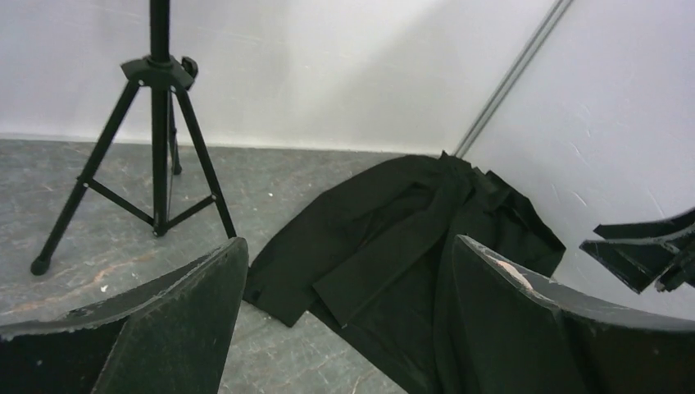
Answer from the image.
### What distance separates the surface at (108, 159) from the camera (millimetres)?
634

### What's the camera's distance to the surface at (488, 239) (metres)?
0.839

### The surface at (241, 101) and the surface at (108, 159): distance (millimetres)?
269

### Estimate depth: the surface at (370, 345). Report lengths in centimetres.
56.0

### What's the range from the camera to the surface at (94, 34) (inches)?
21.9

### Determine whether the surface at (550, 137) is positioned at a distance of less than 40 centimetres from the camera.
No.

